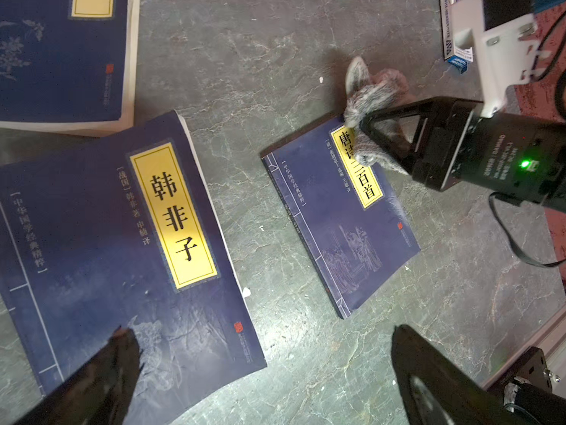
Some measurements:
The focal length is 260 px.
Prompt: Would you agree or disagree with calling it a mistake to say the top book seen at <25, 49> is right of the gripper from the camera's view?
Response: Agree

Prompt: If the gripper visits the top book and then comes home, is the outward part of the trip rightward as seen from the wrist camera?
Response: No

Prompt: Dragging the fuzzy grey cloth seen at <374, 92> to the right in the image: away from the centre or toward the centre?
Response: Away from the centre

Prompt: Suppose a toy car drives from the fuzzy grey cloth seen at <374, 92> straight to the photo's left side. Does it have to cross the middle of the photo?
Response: Yes

